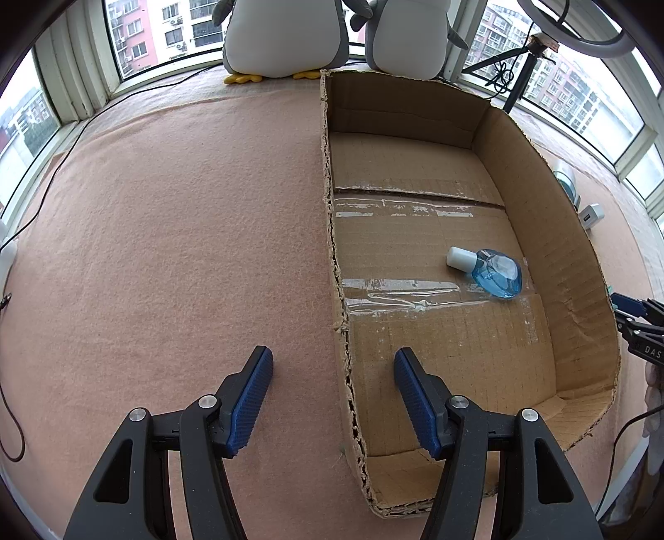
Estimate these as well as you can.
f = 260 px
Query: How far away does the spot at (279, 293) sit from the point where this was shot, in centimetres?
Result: 14.1 cm.
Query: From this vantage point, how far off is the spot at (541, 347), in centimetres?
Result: 13.2 cm.
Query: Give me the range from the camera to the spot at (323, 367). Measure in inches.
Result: 5.0 in.
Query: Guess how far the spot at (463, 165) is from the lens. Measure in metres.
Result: 0.197 m.
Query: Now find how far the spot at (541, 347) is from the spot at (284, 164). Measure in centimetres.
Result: 23.5 cm.
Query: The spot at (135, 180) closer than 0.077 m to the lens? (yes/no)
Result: No.
